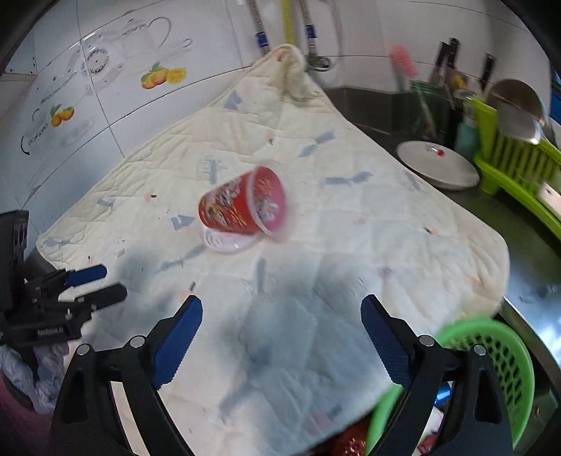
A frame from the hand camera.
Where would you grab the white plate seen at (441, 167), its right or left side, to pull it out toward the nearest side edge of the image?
right

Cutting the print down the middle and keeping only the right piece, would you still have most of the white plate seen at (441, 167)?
yes

